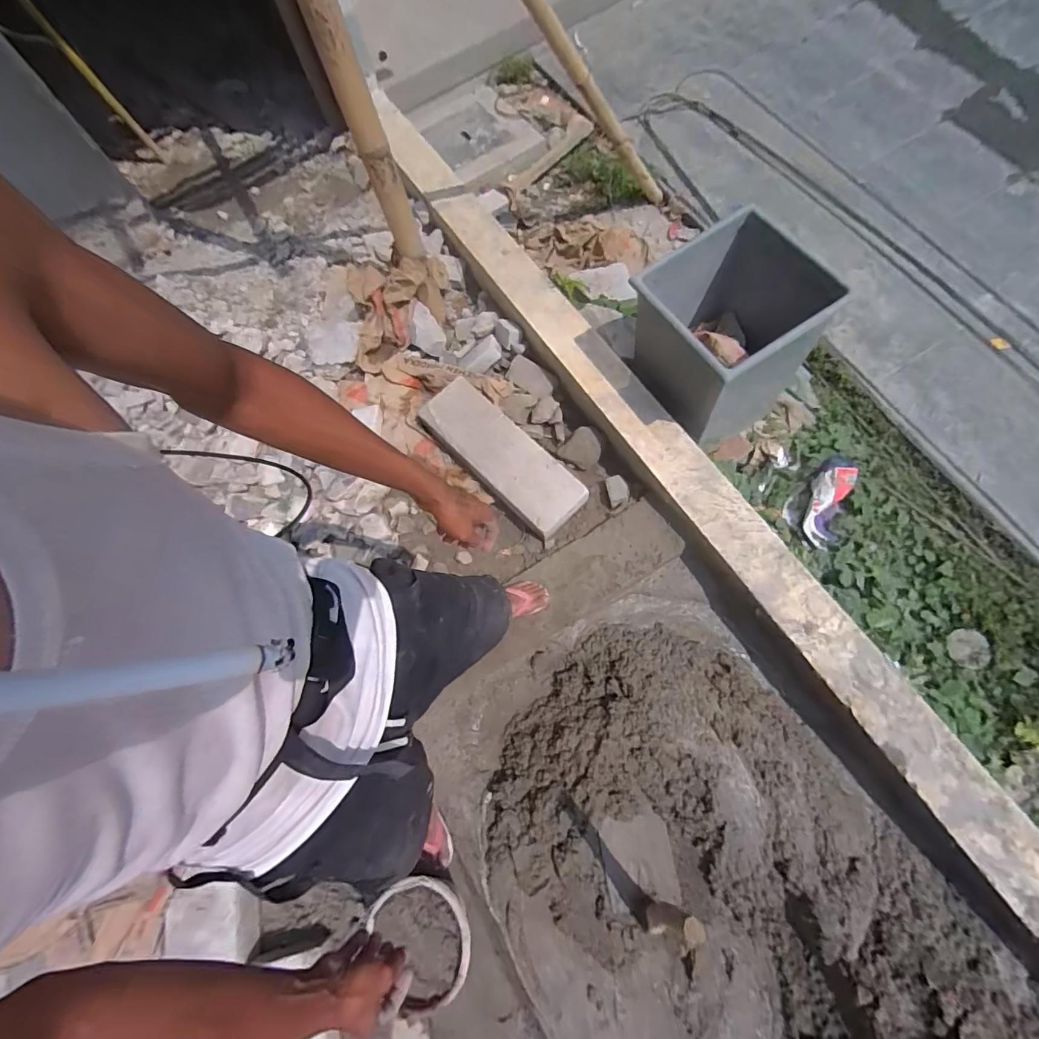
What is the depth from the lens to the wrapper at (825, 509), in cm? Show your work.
Edge pixels: (846, 460), (810, 545)
True span across the view ≈ 30.5 cm
Apparent span = √((846 − 810)² + (545 − 460)²) = 92 px
Focal length ≈ 470 px
Distance from the camera = focal length × true span ÷ apparent span = 470 × 30.5 ÷ 92 = 155.8 cm
